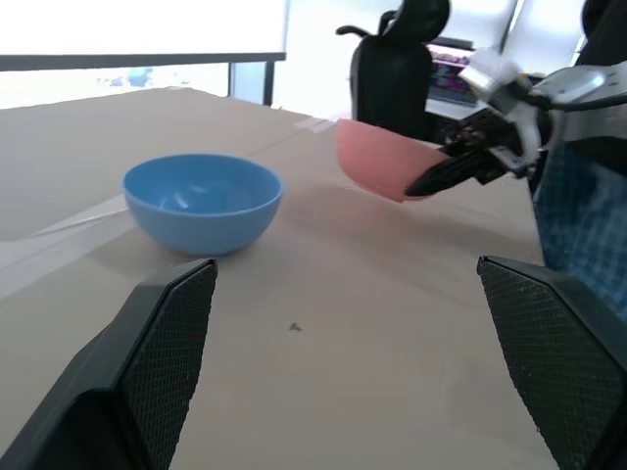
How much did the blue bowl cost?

The photo doesn't show the blue bowl's price, so I can't tell.

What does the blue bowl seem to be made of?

Probably plastic

Compute the depth of the spot at pixel (392, 308) in camera coordinates. Answer in mm. Return JSON.

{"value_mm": 295}

Does the spot at pixel (485, 265) lie beyond 50 mm of the camera? Return JSON.

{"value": true}

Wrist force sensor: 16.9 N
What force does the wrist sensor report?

The wrist sensor reports a force of 16.9 N.

For the log: distance between the spot at pixel (522, 254) and the blue bowl seen at (202, 202) (mm)? Return JSON.

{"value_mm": 326}

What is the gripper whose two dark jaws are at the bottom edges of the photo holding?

It is not holding anything; its jaws are open and empty.

